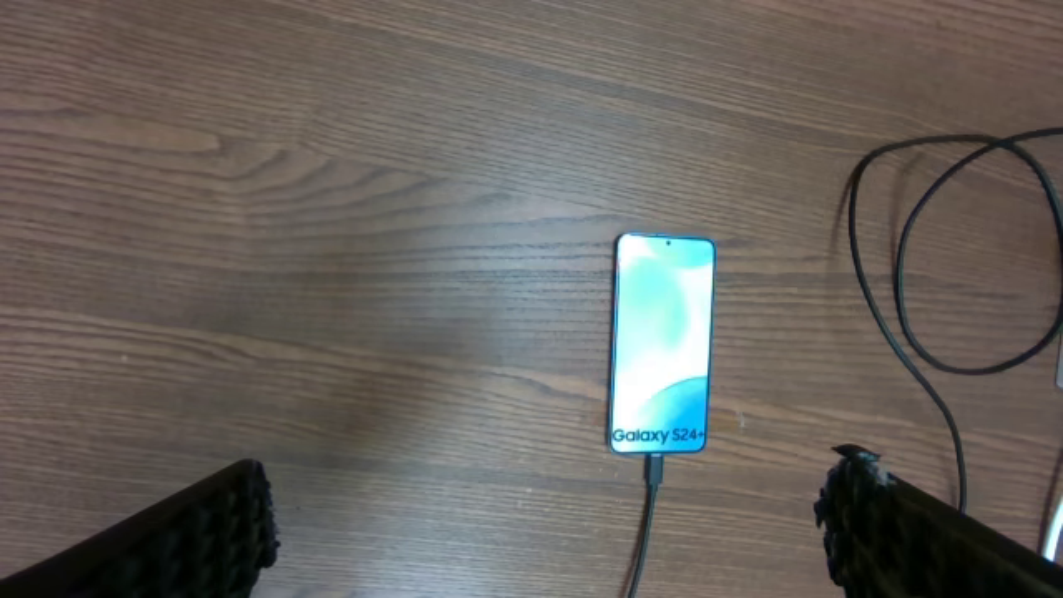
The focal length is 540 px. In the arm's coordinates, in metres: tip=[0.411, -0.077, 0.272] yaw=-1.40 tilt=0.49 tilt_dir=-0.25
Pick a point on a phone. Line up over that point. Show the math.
Phone: at (666, 264)
Going straight down, the gripper lands at: (442, 344)
Error right in the image ≈ 0.157 m
Error up in the image ≈ 0.056 m
Image right, in the arm's axes = (cos(yaw), sin(yaw)) = (cos(-1.40), sin(-1.40)) = (0.170, -0.985)
Image up, in the arm's axes = (-sin(yaw), cos(yaw)) = (0.985, 0.170)
Move = error right × image right + error up × image up = 0.157 × (0.170, -0.985) + 0.056 × (0.985, 0.170) = (0.082, -0.145) m
Goal = tip + move = (0.411, -0.077) + (0.082, -0.145) = (0.493, -0.222) m
Length of the move = √(0.082² + (-0.145)²) = 0.167 m
Lined up to begin with (within 0.02 m)? 0.167 ≥ 0.02, so no
